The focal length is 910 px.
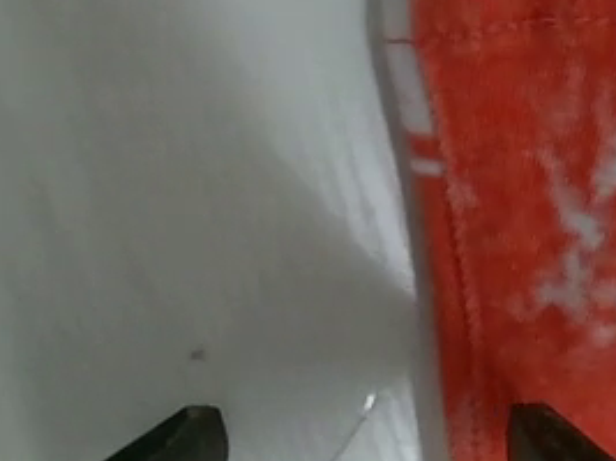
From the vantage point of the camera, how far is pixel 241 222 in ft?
0.48

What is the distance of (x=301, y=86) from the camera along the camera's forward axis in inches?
5.65

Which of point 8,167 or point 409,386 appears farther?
point 409,386

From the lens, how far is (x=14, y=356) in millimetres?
143

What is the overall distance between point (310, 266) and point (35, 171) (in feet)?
0.14

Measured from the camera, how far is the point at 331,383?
6.09 inches

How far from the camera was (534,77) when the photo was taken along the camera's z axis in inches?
5.76

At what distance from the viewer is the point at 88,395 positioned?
147 millimetres

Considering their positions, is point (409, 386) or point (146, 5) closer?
point (146, 5)

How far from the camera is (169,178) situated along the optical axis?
0.467ft

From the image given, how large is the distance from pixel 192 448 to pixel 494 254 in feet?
0.19

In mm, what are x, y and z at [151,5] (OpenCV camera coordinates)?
(-22, -32, 137)

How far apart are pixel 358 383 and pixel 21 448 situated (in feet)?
0.18

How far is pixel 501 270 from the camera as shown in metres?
0.15

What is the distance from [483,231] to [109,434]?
0.07m

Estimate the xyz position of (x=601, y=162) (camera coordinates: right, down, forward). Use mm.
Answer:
(49, -11, 150)

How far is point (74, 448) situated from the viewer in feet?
0.48

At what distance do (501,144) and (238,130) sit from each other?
4.2 centimetres

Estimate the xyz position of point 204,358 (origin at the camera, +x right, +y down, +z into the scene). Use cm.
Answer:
(-1.7, 2.1, 14.9)

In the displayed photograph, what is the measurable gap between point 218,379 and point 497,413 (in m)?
0.05
